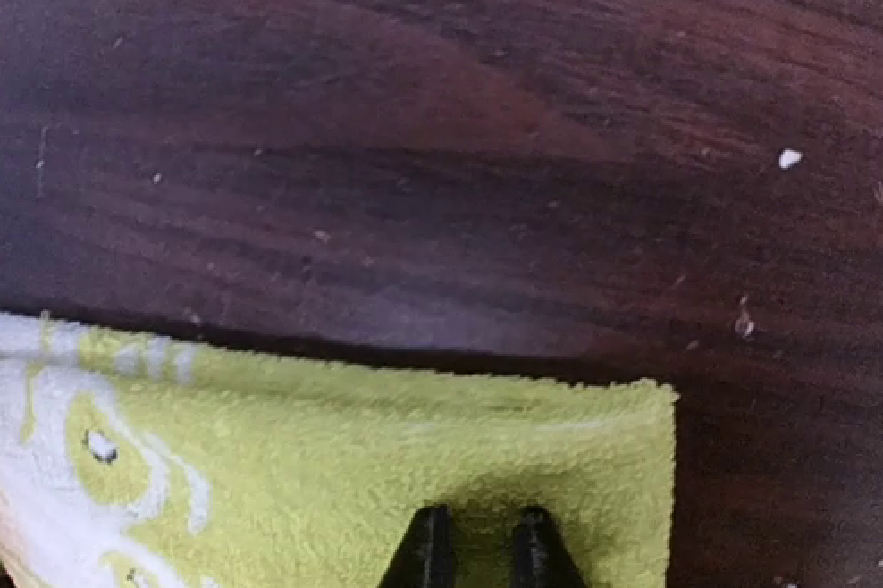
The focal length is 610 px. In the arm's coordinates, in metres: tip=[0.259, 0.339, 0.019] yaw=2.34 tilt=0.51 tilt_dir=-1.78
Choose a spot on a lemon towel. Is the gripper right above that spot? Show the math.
Lemon towel: pixel (340, 481)
Going straight down, the gripper lands at: (481, 533)
Offset right in the image ≈ -0.022 m
Offset up in the image ≈ 0.010 m
Image right, in the arm's axes = (cos(yaw), sin(yaw)) = (cos(2.34), sin(2.34)) = (-0.696, 0.718)
Image up, in the arm's axes = (-sin(yaw), cos(yaw)) = (-0.718, -0.696)
Move = offset right · image right + offset up · image up = -0.022 · (-0.696, 0.718) + 0.010 · (-0.718, -0.696) = (0.008, -0.023) m
Goal = tip + move = (0.259, 0.339) + (0.008, -0.023) = (0.267, 0.316) m
Length of the move = √(0.008² + (-0.023)²) = 0.024 m
Lined up (within 0.02 m)? 0.024 ≥ 0.02, so no
